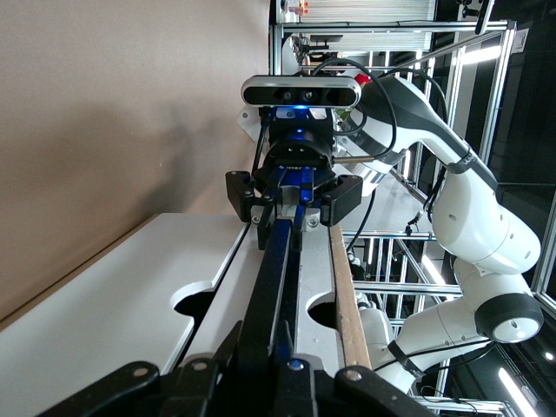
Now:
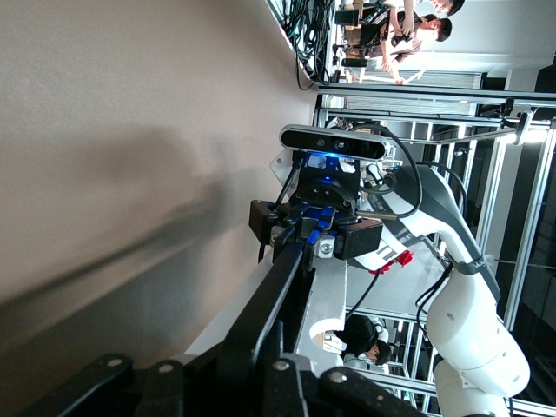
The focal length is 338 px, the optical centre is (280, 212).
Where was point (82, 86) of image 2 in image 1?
out of view
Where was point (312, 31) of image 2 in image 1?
out of view
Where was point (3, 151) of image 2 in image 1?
out of view
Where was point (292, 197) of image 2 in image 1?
moved
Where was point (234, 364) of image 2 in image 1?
on the gripper
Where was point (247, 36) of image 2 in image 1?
out of view
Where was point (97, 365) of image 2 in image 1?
on the gripper
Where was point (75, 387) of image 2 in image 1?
on the gripper
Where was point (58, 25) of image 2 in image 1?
out of view
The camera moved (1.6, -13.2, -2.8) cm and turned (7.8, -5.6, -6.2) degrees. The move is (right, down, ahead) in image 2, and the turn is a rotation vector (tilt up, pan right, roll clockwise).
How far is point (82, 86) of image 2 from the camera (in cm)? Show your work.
In image 1: out of view, so can't triangulate
Estimated depth: about 21.7 cm
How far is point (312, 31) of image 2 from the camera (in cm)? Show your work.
In image 1: out of view, so can't triangulate
Estimated depth: about 104.5 cm
